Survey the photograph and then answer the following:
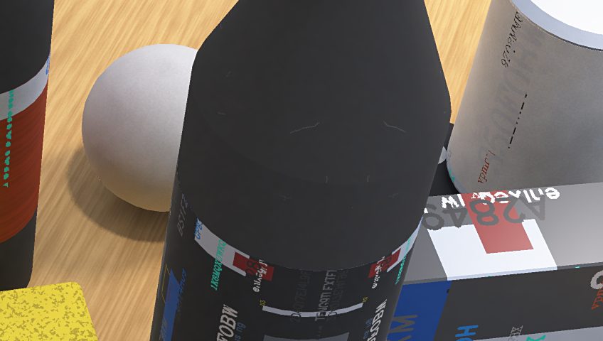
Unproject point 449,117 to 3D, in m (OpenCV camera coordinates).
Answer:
(0.043, -0.015, 0.526)

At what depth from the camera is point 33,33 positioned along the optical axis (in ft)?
1.97

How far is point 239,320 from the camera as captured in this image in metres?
0.55

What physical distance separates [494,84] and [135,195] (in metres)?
0.15

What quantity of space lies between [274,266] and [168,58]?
201mm

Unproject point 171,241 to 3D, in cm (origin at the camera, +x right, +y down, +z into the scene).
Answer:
(-4.0, 2.2, 55.7)

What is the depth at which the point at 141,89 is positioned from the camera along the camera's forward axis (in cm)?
69.8

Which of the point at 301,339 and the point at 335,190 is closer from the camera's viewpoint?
the point at 335,190

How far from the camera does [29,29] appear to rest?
598mm

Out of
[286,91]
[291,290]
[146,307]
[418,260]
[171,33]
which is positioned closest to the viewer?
[286,91]

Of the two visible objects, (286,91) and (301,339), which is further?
(301,339)

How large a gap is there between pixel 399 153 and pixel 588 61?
21.0 centimetres

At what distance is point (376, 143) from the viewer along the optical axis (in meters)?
0.50

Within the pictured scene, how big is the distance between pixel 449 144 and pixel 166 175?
0.14 meters

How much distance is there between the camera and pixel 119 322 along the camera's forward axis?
697 mm

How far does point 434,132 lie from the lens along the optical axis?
20.25 inches

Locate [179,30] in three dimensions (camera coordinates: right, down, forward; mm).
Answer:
(-55, -63, 823)

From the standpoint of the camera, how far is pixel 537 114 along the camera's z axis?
0.72 meters

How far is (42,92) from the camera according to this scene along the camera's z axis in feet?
2.07

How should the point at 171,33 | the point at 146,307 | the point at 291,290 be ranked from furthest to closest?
the point at 171,33 > the point at 146,307 > the point at 291,290

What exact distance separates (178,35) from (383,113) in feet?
1.10

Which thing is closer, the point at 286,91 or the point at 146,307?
the point at 286,91

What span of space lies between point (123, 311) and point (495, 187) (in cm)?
16.3
